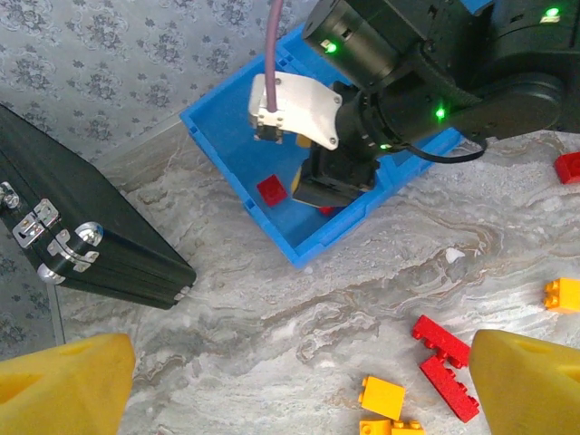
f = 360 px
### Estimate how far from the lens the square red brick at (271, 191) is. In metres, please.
0.490 metres.

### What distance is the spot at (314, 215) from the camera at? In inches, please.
19.1 inches.

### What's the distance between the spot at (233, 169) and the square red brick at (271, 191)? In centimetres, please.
8.7 centimetres.

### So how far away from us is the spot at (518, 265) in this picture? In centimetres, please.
41.0 centimetres.

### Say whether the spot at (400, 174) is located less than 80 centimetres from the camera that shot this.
Yes.

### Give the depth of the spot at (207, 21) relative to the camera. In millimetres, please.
527 millimetres.

